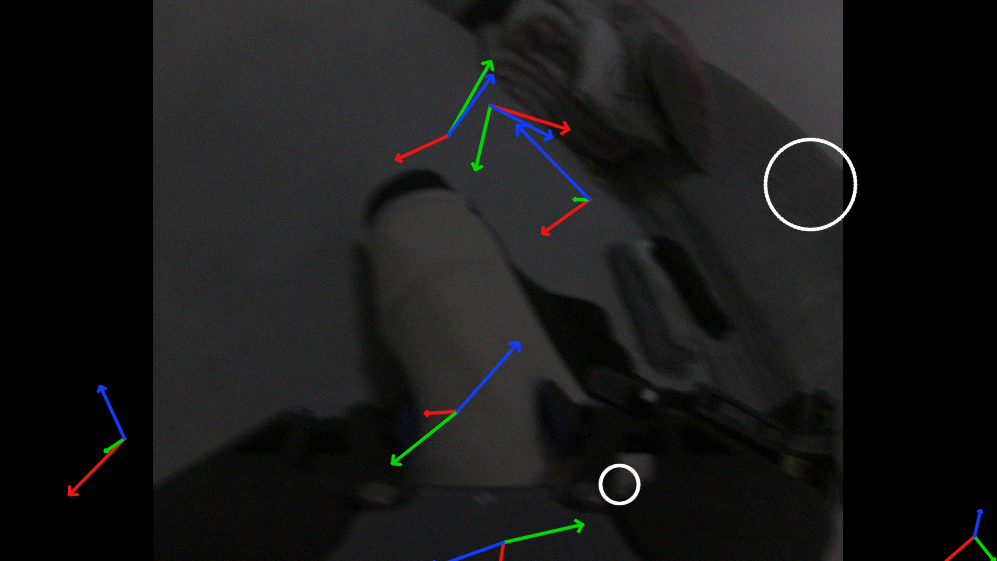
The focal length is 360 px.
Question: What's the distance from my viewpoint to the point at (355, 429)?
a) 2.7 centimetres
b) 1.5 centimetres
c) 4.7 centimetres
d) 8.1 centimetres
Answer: d)

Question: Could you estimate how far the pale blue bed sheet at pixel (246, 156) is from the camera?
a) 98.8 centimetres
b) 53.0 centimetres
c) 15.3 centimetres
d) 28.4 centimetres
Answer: c)

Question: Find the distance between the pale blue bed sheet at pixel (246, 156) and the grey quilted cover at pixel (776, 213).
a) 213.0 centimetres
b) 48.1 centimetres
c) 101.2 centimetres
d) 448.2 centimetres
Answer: c)

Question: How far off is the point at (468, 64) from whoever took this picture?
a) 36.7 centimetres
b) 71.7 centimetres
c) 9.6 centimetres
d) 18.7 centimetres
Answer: b)

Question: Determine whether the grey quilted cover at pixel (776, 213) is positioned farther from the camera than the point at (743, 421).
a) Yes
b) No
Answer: a)

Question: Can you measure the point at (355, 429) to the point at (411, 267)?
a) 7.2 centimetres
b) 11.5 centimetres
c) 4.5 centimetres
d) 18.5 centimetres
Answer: a)

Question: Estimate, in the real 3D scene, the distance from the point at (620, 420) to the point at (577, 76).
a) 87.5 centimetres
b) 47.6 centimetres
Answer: a)

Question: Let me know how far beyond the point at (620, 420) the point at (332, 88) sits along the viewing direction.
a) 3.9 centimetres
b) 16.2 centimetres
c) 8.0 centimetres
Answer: b)

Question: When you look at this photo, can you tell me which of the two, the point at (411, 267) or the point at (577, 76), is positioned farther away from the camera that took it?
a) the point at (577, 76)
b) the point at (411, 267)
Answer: a)

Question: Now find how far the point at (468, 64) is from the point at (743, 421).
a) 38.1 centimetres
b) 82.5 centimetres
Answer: b)

